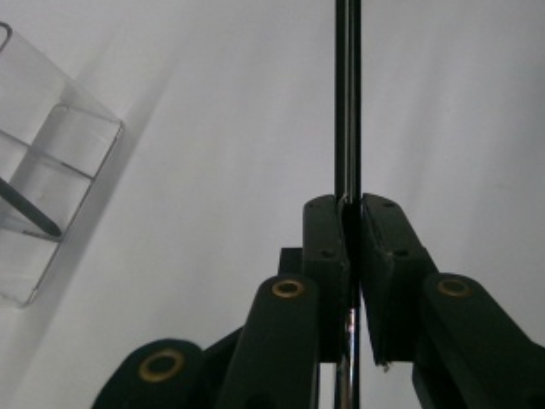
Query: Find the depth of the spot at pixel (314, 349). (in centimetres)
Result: 5.6 centimetres
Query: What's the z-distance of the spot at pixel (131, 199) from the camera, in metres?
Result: 0.241 metres
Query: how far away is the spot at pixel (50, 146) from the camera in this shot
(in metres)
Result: 0.212 metres
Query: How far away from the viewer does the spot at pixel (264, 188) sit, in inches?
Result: 8.8 inches
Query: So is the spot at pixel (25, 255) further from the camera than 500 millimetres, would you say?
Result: no
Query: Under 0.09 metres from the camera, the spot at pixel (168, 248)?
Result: no
